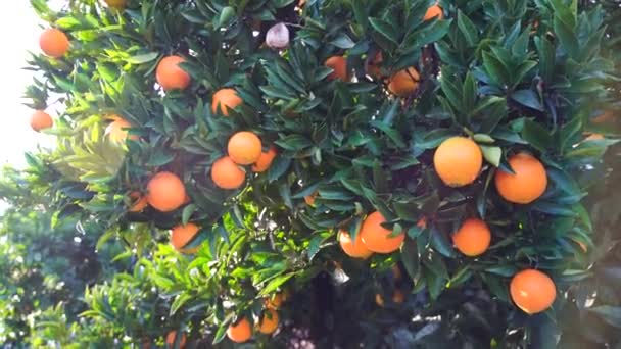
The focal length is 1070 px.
distance from camera to the green leaf at pixel (567,38), in metres? Just the number. Answer: 1.58
Depth estimate for the spot at pixel (564,223), please. Measure in metres. Just the number. Answer: 1.60
Quick one: depth of the spot at pixel (409,248), in metres? Just the number. Answer: 1.68
How far does the spot at pixel (544,191) lie from the point of view of this shot, in metres? Just the number. Answer: 1.62
